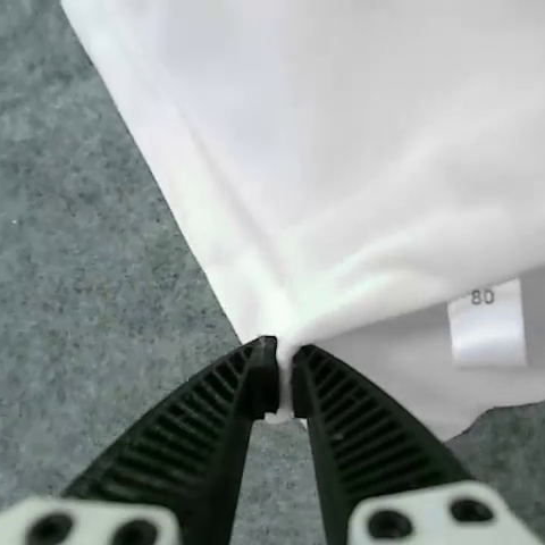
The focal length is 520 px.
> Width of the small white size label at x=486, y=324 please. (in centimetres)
It's about 1.5 cm across.
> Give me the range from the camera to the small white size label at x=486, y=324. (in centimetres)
I'd estimate 11.5 cm.
